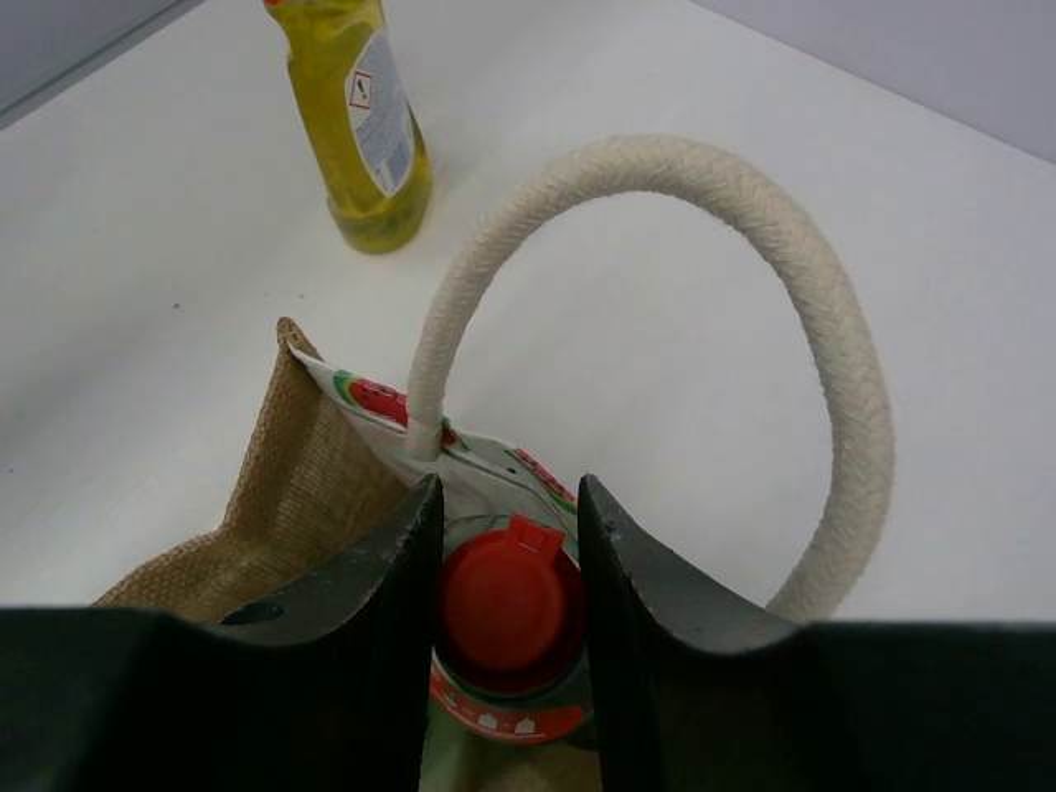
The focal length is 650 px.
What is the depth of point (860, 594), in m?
0.310
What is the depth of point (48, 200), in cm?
44.1
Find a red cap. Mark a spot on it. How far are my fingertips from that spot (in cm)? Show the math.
Where the fingertips would meet: pixel (511, 489), depth: about 14.9 cm
Red cap: pixel (512, 589), depth: about 11.4 cm
Ahead = object depth - fingertip depth = 11.4 - 14.9 = -3.5 cm
Right of the fingertips: about 0.1 cm
Down from the fingertips: about 1.3 cm
Total distance = sqrt(ahead^2 + right^2 + down^2) = sqrt((-3.5)^2 + 0.1^2 + 1.3^2) = 3.7 cm
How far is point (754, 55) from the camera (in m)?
0.479
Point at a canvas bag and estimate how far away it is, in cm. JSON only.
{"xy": [327, 466], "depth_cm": 23.2}
